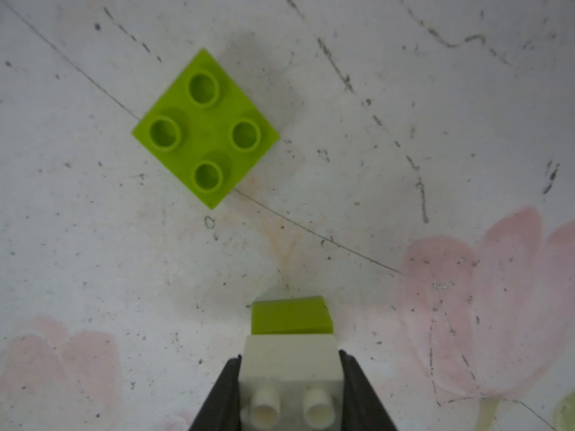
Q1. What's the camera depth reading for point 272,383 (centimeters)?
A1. 7.8 centimetres

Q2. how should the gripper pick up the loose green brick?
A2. Rotate the gripper to line up with the brick's angled sides, then close on two opposite flat faces.

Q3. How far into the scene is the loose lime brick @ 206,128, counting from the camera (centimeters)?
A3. 8.3 centimetres

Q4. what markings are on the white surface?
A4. dark scratches and faded pink petal-like shapes

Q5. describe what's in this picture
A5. A top-down view of a scuffed white surface with faded pink shapes, a lime green studded brick lying on it, and dark gripper fingers around a white block with a green piece just beyond it.

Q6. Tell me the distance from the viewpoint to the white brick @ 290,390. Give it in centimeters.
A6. 7.8 centimetres

